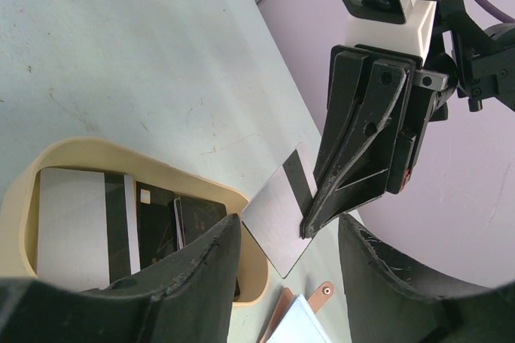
The gripper must shift which way to line up with the beige oval tray located at 16,203, left or right? Reply in plain English.
With the gripper as reference, the beige oval tray located at 16,203 sits to the left.
Measured only along the gripper's pointing direction, how far away from the fingertips is the beige oval tray located at 16,203? Reply in plain English.
Only counting the approach direction, the beige oval tray located at 16,203 is forward of the fingertip plane by 1.2cm.
